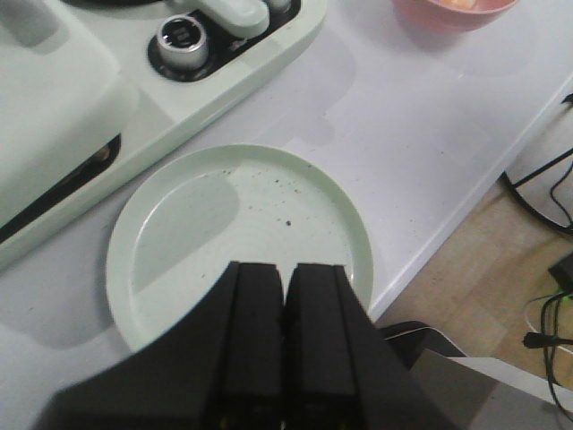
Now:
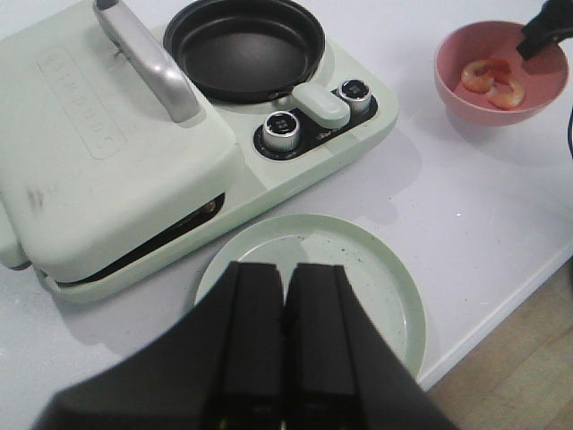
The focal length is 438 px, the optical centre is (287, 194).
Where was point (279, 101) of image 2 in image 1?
[175, 0]
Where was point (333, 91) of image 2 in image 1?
out of view
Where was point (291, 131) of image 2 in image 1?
[195, 43]
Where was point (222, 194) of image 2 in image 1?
[116, 137]
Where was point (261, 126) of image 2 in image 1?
[155, 38]
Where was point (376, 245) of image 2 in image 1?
[313, 172]
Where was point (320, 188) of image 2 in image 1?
[243, 108]
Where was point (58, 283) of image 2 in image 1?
out of view
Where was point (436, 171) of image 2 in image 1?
[373, 75]
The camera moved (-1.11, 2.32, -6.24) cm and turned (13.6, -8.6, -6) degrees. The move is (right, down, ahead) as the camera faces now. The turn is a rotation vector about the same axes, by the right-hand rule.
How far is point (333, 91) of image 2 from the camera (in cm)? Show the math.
Same point in image 1: out of view, so can't triangulate
Estimated depth ≈ 43.3 cm
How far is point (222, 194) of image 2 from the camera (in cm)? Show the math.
Same point in image 1: (116, 137)
Lens distortion: small
With the camera's turn undone = (116, 137) rotated by (-13.6, 8.6, 6) degrees = (190, 228)
Parallax in y = 228 − 194 = 34 px
Pixels from centre = 228 − 194 = 34 px
Depth = (focal length × move down − pixels from centre × move ahead) / parallax = (438 × 2.32 − 34 × (-6.24)) / 34 = (1016.16 − (-212.16)) / 34 = 1228.32 / 34 = 36.1 cm
